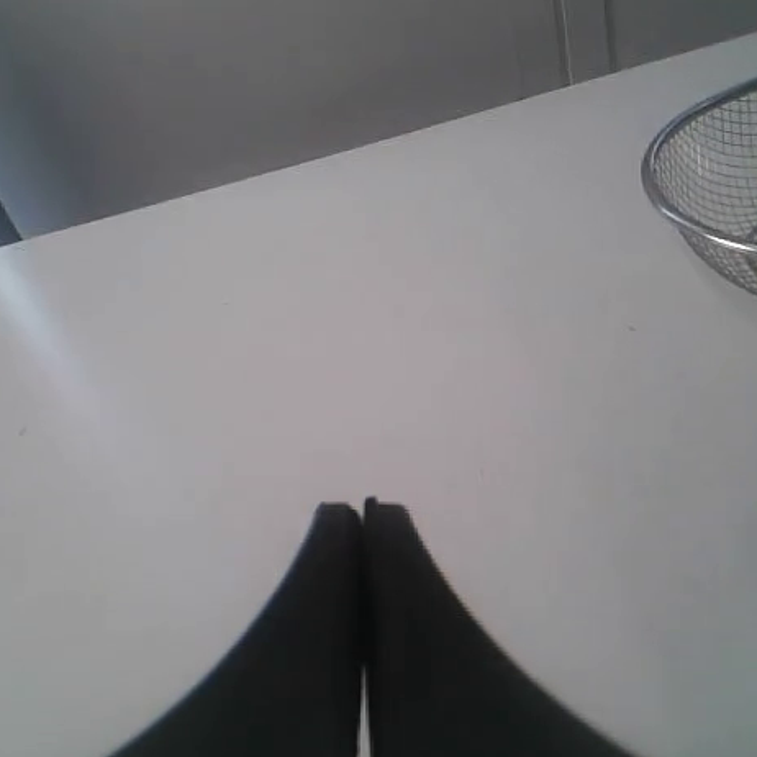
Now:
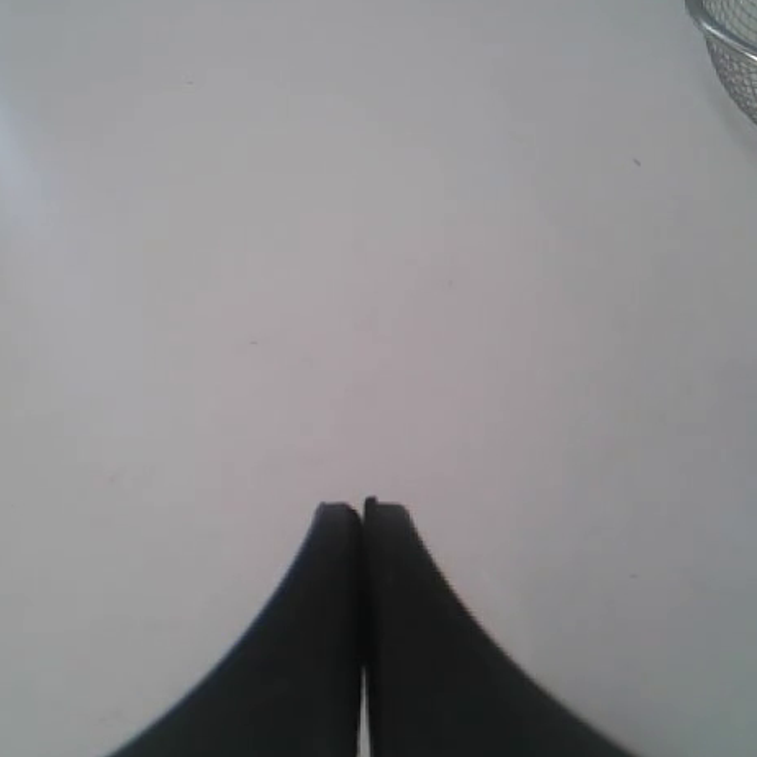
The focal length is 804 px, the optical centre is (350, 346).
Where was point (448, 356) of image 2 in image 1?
[487, 541]
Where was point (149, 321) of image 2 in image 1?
[215, 539]
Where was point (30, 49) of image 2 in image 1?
[83, 288]
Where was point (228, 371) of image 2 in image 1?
hidden
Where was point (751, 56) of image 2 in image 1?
[709, 236]
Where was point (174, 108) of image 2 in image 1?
[214, 327]
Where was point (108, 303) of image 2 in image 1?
[177, 526]
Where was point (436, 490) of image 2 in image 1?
hidden
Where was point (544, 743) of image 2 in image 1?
on the gripper
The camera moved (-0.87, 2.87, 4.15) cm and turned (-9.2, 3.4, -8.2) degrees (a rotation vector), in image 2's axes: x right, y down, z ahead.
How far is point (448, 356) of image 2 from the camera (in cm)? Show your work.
In image 1: (487, 541)
Lens distortion: small
Corrected for the turn = (487, 541) rotated by (9.2, -3.4, 8.2) degrees = (416, 421)
Disparity in y = 421 - 356 = 65 px
Pixels from centre = 421 - 346 = 75 px
Depth = (focal length × move down - pixels from centre × move ahead) / disparity = (804 × 2.87 - 75 × 4.15) / 65 = (2307.48 - 311.25) / 65 = 1996.23 / 65 = 30.7 cm
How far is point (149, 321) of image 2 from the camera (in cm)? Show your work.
In image 1: (215, 539)
Lens distortion: small
Corrected for the turn = (215, 539) rotated by (9.2, -3.4, 8.2) degrees = (152, 384)
Disparity in y = 384 - 321 = 63 px
Pixels from centre = 384 - 346 = 38 px
Depth = (focal length × move down - pixels from centre × move ahead) / disparity = (804 × 2.87 - 38 × 4.15) / 63 = (2307.48 - 157.7) / 63 = 2149.78 / 63 = 34.1 cm
